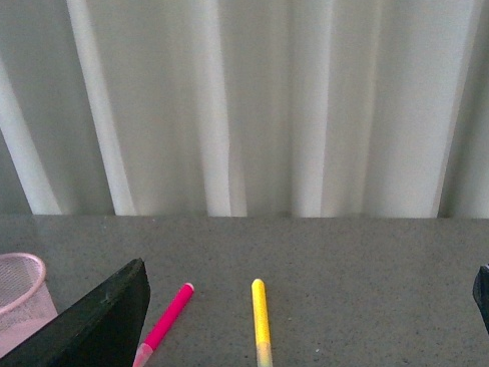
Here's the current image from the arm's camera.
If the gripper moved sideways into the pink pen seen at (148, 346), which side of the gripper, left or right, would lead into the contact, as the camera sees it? left
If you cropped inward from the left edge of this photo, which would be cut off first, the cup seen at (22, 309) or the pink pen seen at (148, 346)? the cup
